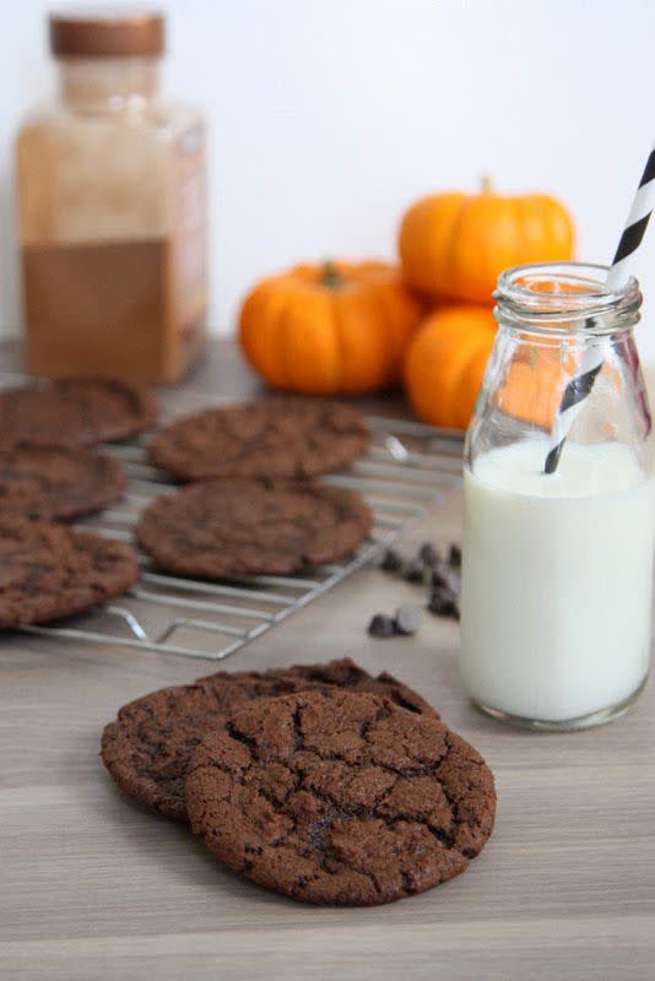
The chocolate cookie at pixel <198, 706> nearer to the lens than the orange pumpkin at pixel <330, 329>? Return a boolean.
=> True
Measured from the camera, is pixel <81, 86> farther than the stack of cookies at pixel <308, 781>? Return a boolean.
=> True
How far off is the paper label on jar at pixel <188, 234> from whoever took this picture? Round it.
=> 85 centimetres from the camera.
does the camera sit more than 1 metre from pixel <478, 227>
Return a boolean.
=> False
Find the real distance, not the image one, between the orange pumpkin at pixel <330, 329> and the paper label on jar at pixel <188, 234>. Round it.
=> Close to 8 centimetres.
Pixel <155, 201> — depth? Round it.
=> It's roughly 81 centimetres from the lens.
